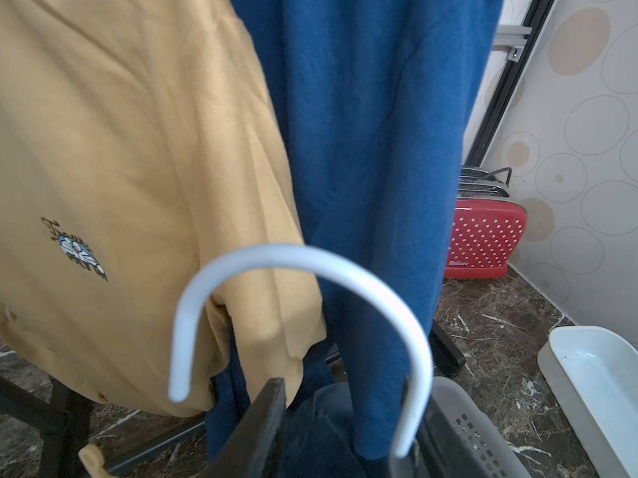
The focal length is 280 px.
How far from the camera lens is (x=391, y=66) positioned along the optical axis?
0.106m

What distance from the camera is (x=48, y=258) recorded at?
0.222 meters

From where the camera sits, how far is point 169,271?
198 mm

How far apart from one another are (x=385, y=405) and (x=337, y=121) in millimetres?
148

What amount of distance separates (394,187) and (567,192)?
27.88 inches

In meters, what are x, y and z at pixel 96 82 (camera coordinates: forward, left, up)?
(0.120, 0.090, 0.060)

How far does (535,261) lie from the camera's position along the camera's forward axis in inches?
26.37

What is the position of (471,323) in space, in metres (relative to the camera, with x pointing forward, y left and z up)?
(0.549, -0.320, -0.165)

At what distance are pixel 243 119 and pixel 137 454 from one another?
0.448 metres

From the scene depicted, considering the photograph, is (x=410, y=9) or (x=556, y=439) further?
(x=556, y=439)

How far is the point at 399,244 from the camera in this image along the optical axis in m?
0.117

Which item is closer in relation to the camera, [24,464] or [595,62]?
[24,464]

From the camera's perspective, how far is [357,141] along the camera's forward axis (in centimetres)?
13.4

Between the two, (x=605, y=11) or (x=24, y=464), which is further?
(x=605, y=11)

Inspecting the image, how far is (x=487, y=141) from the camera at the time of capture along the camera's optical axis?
0.710 meters

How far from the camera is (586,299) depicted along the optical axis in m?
0.578

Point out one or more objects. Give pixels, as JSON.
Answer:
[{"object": "white hanger", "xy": [301, 265]}]
